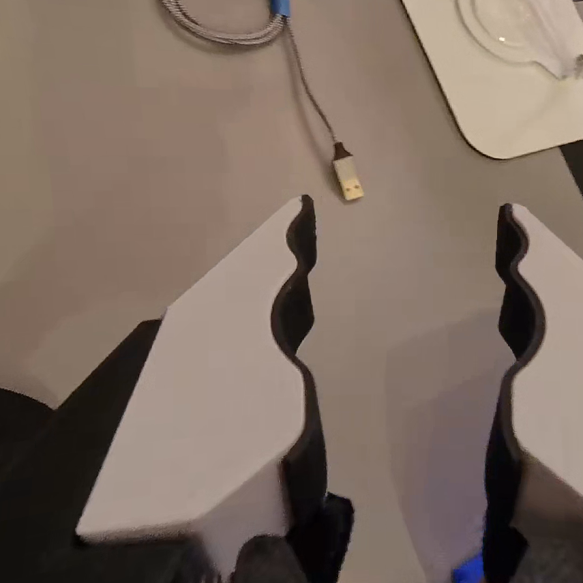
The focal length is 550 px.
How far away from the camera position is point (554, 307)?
0.089m

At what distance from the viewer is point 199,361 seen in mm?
89

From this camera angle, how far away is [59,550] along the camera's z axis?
0.224 ft

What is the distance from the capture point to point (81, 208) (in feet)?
1.035

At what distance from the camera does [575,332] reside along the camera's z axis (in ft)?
0.273

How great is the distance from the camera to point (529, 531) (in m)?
0.072

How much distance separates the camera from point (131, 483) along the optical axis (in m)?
0.074

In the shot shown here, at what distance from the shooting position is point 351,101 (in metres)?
0.362

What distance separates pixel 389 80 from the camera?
372mm
